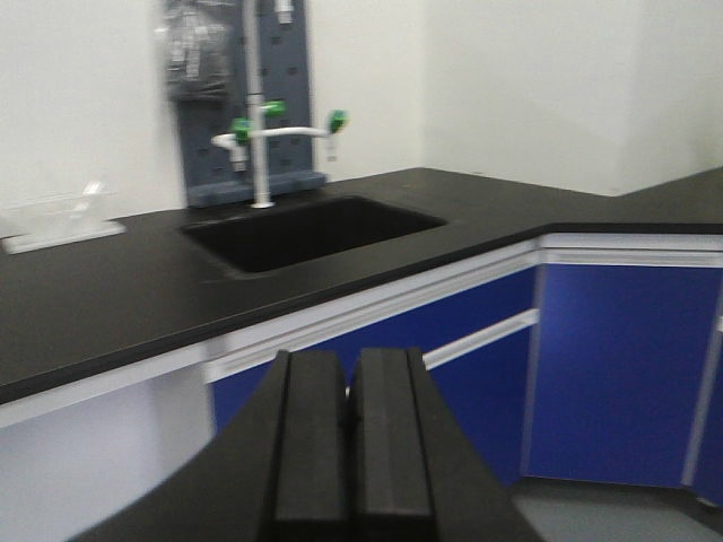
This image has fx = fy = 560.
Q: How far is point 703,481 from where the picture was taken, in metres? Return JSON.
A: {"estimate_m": 1.32}
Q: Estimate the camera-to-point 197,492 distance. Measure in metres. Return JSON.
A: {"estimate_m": 0.07}
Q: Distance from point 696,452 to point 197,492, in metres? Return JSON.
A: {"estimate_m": 1.55}
